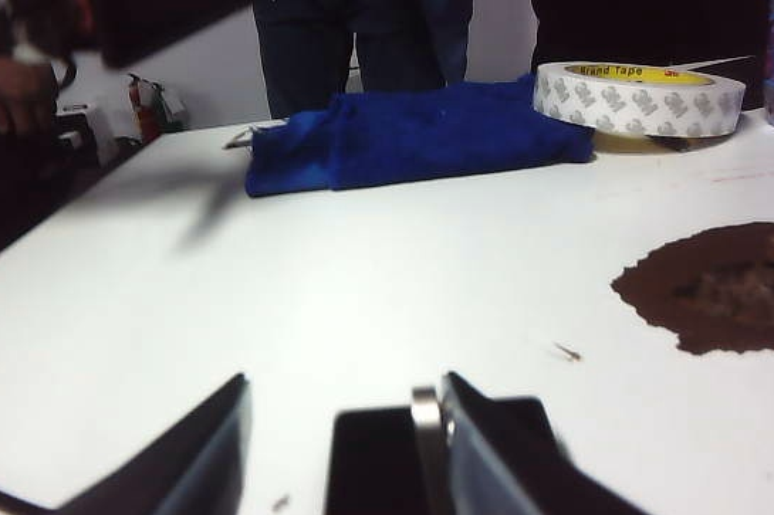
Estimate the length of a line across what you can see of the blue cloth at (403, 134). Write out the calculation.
Actual size ≈ 20.0 cm
Endpoints: (253, 151), (549, 118)
Size in the image = sqrt((549 - 253)^2 + (151 - 118)^2) = 298 px
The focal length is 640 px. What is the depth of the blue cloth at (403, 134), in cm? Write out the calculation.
Depth = focal length * actual size / size in the image = 640 * 20.0 / 298 = 43.0 cm
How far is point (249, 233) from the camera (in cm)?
33.6
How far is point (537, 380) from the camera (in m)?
0.198
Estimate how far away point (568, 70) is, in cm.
41.3
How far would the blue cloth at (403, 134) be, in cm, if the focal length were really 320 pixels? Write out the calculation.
Depth = focal length * actual size / size in the image = 320 * 20.0 / 298 = 21.5 cm
